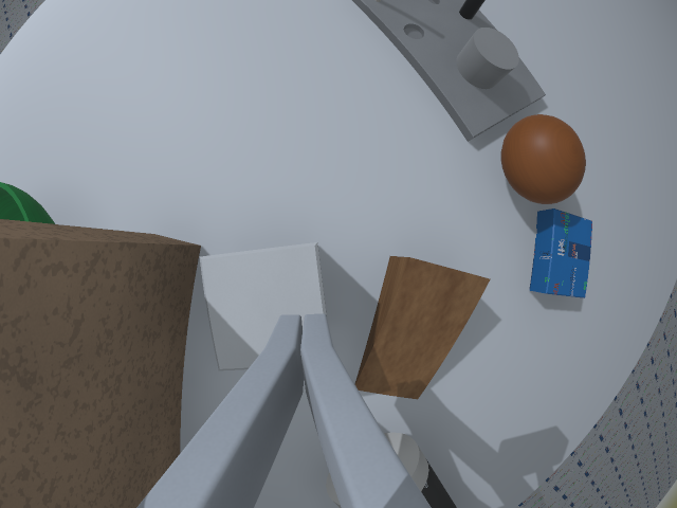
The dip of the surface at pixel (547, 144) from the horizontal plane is 36 deg.
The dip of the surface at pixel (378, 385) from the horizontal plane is 26 deg.
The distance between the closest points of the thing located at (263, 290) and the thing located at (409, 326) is 24 mm.
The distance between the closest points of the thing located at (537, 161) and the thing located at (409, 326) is 60 mm.
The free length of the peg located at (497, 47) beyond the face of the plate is 29 mm.
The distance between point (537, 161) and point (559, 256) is 70 mm.
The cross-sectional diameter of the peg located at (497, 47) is 34 mm.
